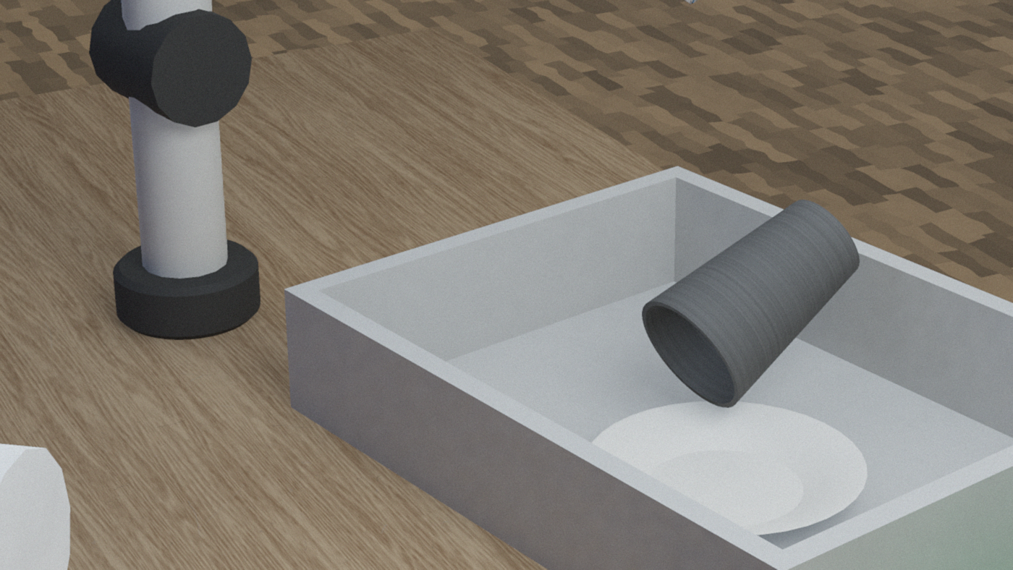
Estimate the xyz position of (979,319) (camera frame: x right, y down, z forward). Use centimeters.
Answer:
(26.3, 1.9, 129.3)

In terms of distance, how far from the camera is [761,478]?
124.9cm

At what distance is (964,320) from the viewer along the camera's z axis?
4.272ft

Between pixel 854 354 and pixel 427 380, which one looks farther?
pixel 854 354

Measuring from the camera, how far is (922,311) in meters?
1.327

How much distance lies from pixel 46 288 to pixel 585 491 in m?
0.512

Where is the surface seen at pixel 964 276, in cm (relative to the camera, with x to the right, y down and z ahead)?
(68.2, -1.2, 346.3)

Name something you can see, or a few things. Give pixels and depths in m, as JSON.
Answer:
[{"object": "cup", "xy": [750, 301], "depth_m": 1.260}]

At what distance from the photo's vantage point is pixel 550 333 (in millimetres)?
1429

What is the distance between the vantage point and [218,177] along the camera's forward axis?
4.682 ft

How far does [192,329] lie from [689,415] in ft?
1.072

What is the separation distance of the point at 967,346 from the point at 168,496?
17.75 inches

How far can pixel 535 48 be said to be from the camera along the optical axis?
4479 millimetres

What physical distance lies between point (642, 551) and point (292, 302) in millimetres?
300

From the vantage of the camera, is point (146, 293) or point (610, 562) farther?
point (146, 293)

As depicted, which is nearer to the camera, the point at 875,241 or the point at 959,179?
the point at 875,241

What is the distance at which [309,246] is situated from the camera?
1.566 metres

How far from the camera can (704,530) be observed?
1.067 meters
